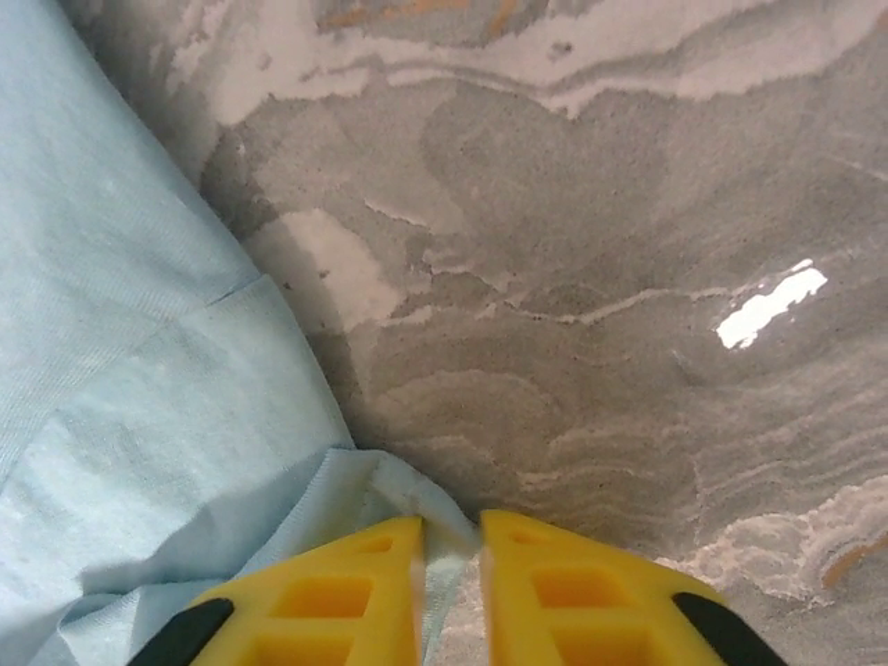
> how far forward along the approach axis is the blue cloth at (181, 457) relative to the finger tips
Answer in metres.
0.008 metres
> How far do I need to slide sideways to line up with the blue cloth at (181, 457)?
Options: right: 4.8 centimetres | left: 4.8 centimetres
left: 4.8 centimetres
